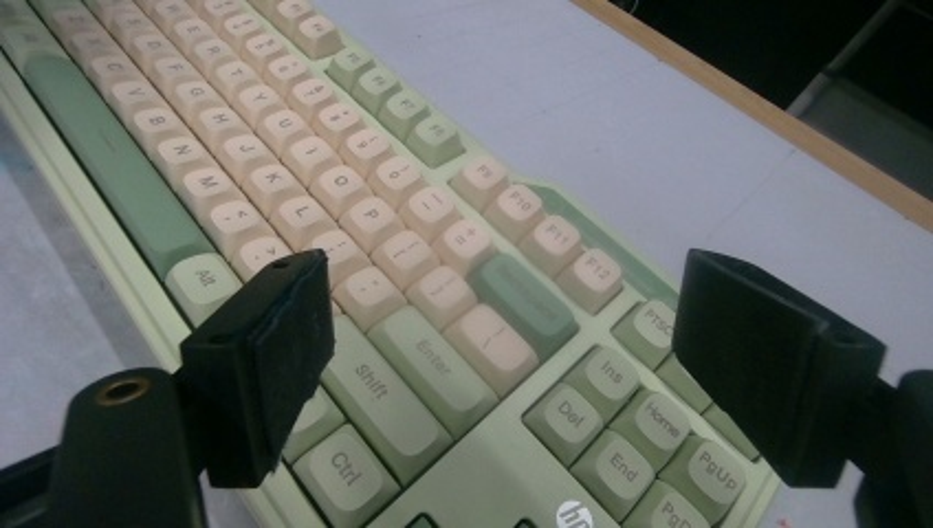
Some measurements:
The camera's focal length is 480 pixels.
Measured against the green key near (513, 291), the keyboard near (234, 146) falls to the left in the image.
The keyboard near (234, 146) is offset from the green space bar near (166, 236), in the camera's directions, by 0.9 cm to the right, 3.5 cm up and 2.7 cm forward.
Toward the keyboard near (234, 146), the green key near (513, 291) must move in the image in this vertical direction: up.
